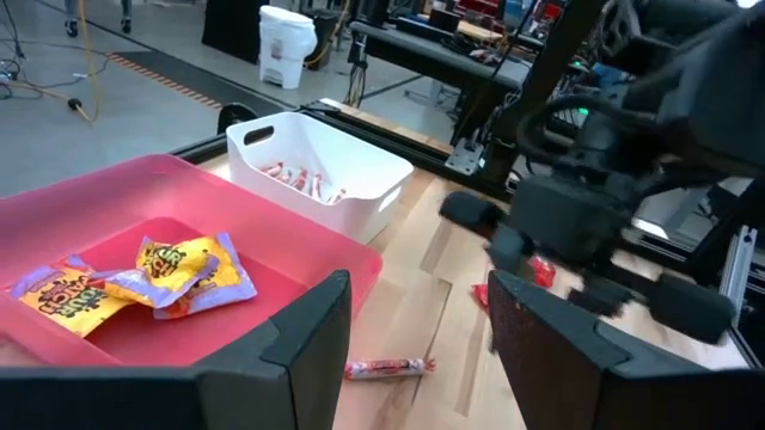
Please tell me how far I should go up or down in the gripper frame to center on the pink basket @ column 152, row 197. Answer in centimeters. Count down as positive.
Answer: 5.6
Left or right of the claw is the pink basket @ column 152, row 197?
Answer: left
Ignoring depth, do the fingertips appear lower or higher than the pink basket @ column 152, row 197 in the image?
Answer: lower
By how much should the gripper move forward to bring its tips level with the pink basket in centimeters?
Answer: 27.2
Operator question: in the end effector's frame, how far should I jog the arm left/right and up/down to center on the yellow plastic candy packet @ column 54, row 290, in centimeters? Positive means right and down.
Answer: [-25.3, 9.0]
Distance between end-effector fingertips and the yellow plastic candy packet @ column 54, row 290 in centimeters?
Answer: 30.7
